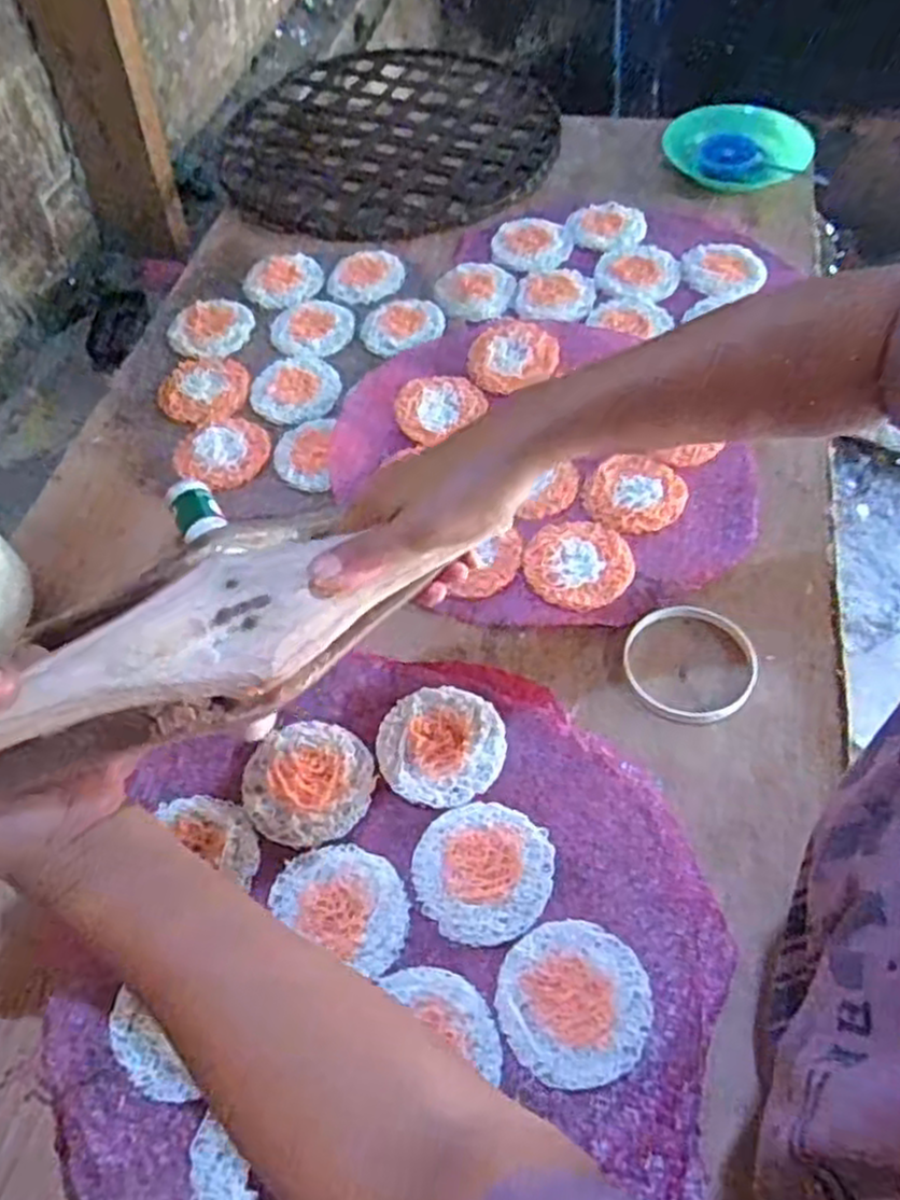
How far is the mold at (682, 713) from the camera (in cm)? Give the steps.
Edge pixels: (622, 665), (759, 665)
True span ~ 9.5 cm
Span in pixels = 759 - 622 = 137 px
Focal length ~ 840 px
Distance from the camera = focal length * true span / span in pixels = 840 * 9.5 / 137 = 58.2 cm
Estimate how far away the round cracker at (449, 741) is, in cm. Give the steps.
Edge pixels: (374, 747), (507, 747)
True span ~ 8.6 cm
Span in pixels = 507 - 374 = 133 px
Distance from the camera = focal length * true span / span in pixels = 840 * 8.6 / 133 = 54.3 cm
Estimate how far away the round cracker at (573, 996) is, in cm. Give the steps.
Edge pixels: (573, 920), (573, 1092)
True span ~ 9.3 cm
Span in pixels = 1092 - 920 = 172 px
Distance from the camera = focal length * true span / span in pixels = 840 * 9.3 / 172 = 45.4 cm
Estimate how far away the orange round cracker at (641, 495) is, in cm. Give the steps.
Edge pixels: (581, 495), (688, 495)
True span ~ 8.6 cm
Span in pixels = 688 - 581 = 107 px
Distance from the camera = focal length * true span / span in pixels = 840 * 8.6 / 107 = 67.5 cm
